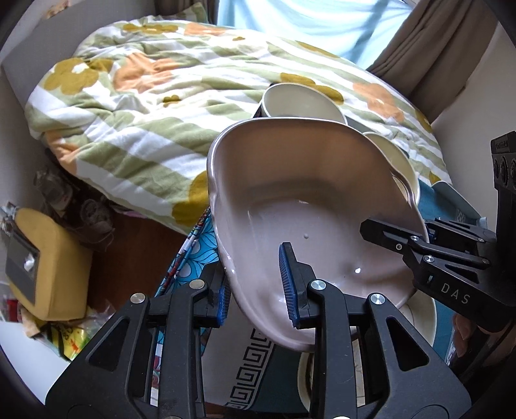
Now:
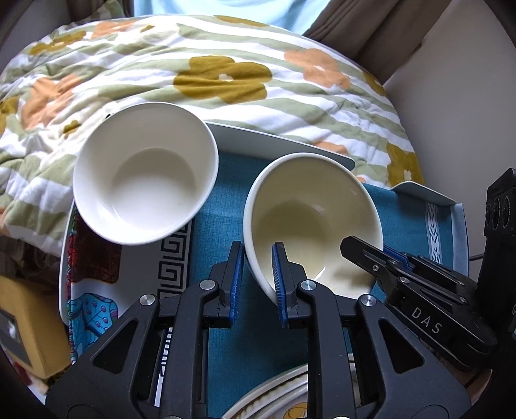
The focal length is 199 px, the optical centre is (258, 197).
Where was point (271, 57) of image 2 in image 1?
[342, 85]
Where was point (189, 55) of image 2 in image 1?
[278, 70]
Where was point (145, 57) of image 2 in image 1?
[240, 62]
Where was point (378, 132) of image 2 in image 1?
[423, 162]
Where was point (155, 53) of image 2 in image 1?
[248, 61]
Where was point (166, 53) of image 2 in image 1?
[258, 64]
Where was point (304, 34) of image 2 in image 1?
[367, 70]
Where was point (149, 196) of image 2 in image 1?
hidden
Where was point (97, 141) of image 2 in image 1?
[274, 93]
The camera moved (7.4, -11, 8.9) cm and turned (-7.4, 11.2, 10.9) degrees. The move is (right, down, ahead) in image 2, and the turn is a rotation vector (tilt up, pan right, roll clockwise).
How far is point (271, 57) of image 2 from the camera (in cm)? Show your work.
Match in image 1: (342, 85)
Lens distortion: too large to triangulate
Depth by eye: about 57.0 cm
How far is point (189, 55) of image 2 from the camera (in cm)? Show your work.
Match in image 1: (278, 70)
Lens distortion: too large to triangulate
Depth by eye: about 46.8 cm
